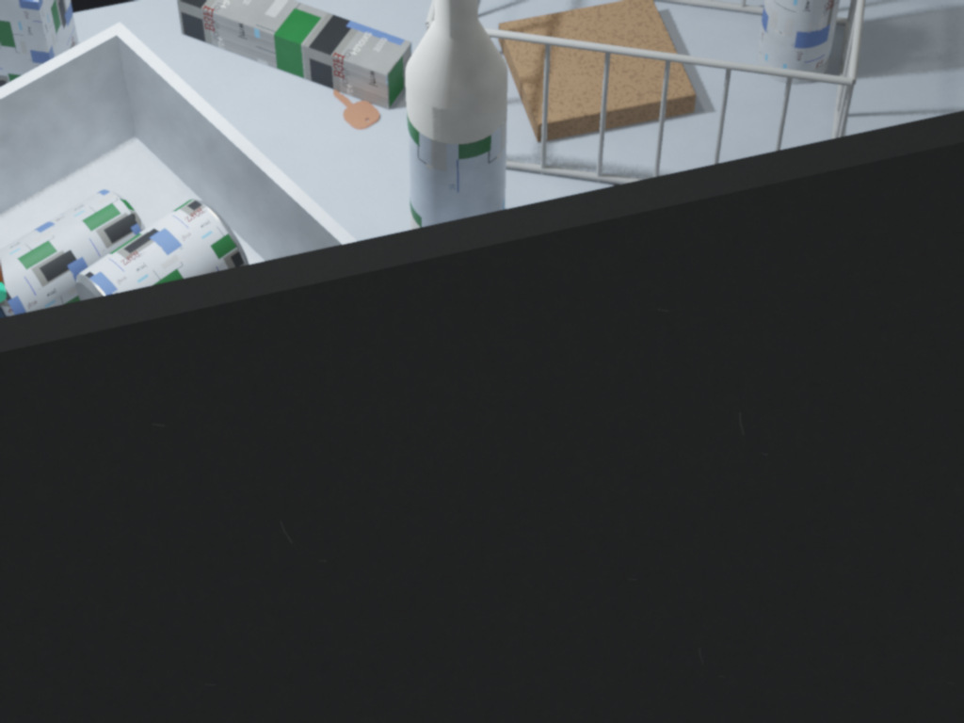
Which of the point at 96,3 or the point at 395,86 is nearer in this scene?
the point at 395,86

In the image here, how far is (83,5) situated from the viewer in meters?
2.227

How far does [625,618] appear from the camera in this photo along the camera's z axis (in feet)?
4.391

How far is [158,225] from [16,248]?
0.135 metres

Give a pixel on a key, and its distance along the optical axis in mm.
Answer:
[358, 112], 1810 mm

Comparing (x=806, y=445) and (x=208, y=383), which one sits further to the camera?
(x=806, y=445)

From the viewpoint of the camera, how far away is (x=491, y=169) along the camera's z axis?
64.01 inches

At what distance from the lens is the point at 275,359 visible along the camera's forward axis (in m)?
1.034

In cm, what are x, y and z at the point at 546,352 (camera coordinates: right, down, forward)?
(3.3, -0.5, 109.3)

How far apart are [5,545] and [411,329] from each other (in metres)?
0.240

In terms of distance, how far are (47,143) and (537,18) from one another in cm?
43.6

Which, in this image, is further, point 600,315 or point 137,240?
point 137,240

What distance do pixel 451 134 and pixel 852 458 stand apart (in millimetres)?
457

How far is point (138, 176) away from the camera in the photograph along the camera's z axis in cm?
176.4

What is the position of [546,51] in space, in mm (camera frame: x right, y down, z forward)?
(50, -241, 1660)

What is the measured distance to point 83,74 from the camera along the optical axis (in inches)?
67.00

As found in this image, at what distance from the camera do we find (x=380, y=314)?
40.56 inches

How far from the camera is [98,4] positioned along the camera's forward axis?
223.2cm
